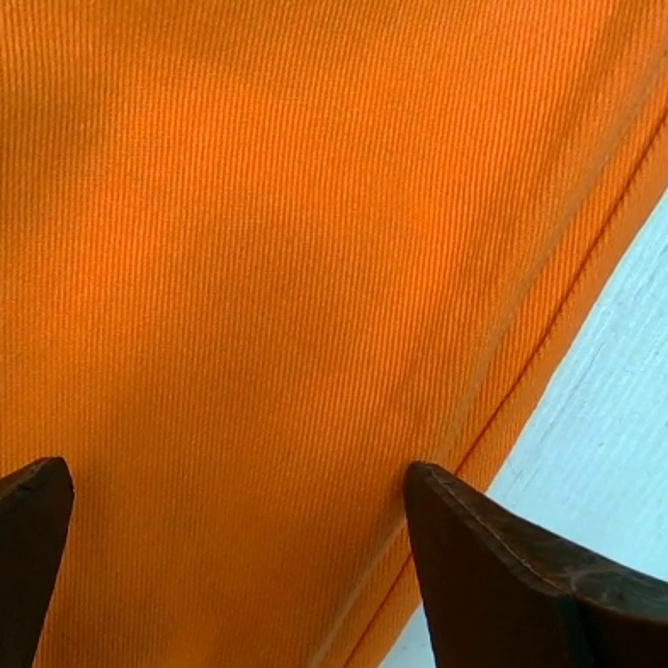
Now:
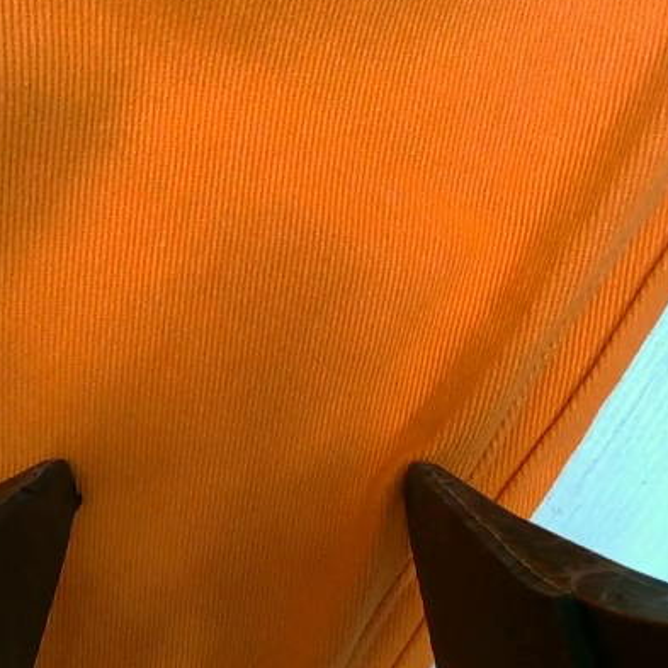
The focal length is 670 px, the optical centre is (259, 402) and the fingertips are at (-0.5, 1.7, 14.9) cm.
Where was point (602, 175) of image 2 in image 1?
[547, 155]
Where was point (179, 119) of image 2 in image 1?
[152, 117]
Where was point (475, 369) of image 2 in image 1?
[443, 342]
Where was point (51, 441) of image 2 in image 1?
[47, 419]
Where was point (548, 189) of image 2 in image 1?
[497, 170]
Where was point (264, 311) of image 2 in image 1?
[235, 290]
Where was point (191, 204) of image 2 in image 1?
[165, 193]
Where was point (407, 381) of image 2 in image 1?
[378, 358]
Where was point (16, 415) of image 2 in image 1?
[12, 394]
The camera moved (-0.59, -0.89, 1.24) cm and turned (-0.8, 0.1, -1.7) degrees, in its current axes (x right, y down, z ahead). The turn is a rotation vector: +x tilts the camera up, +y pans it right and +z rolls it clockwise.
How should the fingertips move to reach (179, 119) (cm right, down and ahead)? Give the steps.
Same point in image 1: (152, 117)
Lens distortion: small
With the camera's turn undone = (152, 117) rotated by (0.8, -0.1, 1.7) degrees = (159, 103)
Shift in x = 159 − 179 = -20 px
Pixels from centre = 159 − 259 = -100 px
Depth = (focal length × move right − pixels from centre × move ahead) ÷ shift = (670 × (-0.59) − (-100) × 1.24) ÷ (-20) = (-395.3 − (-124)) ÷ (-20) = -271.3 ÷ (-20) = 13.6 cm
Right of the camera = (x − centre x) × depth ÷ focal length = (179 − 259) × 13.6 ÷ 670 = -1.6 cm
Down from the camera = (y − centre y) × depth ÷ focal length = (119 − 402) × 13.6 ÷ 670 = -5.7 cm
From the fingertips = (right, down, depth) − fingertips = (-1.6, -5.7, 13.6) − (-0.5, 1.7, 14.9) = (-1.1, -7.4, -1.3) cm
Between the fingers? no
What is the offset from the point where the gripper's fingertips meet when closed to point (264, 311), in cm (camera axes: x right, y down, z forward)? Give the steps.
Same point in image 1: (235, 290)
Lens distortion: small
With the camera's turn undone = (235, 290) rotated by (0.8, -0.1, 1.7) degrees = (237, 280)
Shift in y = 280 − 311 = -31 px
Pixels from centre = 280 − 402 = -122 px
Depth = (focal length × move down − pixels from centre × move ahead) ÷ shift = (670 × (-0.89) − (-122) × 1.24) ÷ (-31) = (-596.3 − (-151.28)) ÷ (-31) = -445.02 ÷ (-31) = 14.4 cm
Right of the camera = (x − centre x) × depth ÷ focal length = (264 − 259) × 14.4 ÷ 670 = 0.1 cm
Down from the camera = (y − centre y) × depth ÷ focal length = (311 − 402) × 14.4 ÷ 670 = -2.0 cm
From the fingertips = (right, down, depth) − fingertips = (0.1, -2.0, 14.4) − (-0.5, 1.7, 14.9) = (0.6, -3.7, -0.5) cm
Between the fingers? no
